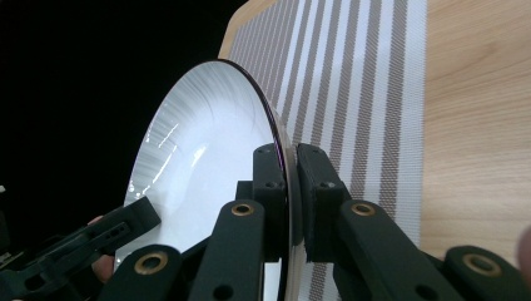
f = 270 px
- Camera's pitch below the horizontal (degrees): 38 deg
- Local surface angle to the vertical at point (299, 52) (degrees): 90 deg
